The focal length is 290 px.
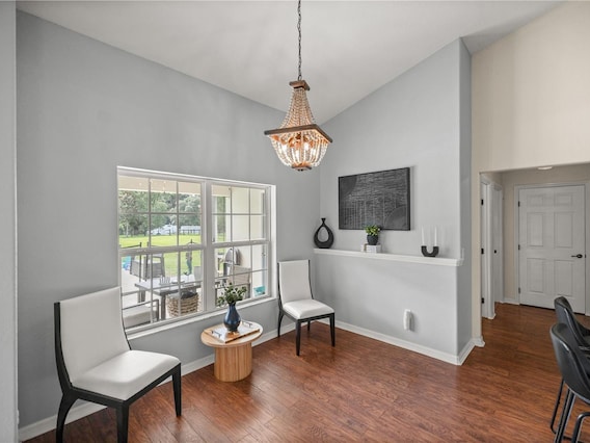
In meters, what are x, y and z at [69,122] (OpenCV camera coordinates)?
(-1.71, -0.75, 2.22)

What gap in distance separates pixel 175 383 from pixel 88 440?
62 cm

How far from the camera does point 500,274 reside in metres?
4.94

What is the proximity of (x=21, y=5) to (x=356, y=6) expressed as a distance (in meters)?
2.42

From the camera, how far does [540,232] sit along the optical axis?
4.67 metres

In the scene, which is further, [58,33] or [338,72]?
[338,72]

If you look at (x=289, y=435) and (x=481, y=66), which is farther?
(x=481, y=66)

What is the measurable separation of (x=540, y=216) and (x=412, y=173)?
298 centimetres

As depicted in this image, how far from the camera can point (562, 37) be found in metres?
2.85

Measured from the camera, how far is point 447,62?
10.3ft

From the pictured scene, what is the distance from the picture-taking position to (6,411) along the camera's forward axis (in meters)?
1.53

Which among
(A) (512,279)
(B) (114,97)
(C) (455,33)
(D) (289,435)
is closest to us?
(D) (289,435)

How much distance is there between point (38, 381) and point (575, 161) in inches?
197

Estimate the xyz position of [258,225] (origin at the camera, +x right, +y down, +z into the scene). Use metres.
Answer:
(-0.48, 0.05, 3.74)

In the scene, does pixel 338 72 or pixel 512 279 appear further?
pixel 512 279

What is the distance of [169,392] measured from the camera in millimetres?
2595

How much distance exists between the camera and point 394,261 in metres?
3.48

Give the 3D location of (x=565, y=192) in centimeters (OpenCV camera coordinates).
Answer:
(429, -45, 444)

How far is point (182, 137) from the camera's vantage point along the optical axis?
2.85m

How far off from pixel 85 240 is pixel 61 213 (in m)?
0.26

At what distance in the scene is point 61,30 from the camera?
85.9 inches

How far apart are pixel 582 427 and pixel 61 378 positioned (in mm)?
3655

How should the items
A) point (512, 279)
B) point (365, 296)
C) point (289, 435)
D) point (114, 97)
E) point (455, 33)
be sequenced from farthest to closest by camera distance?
point (512, 279)
point (365, 296)
point (455, 33)
point (114, 97)
point (289, 435)
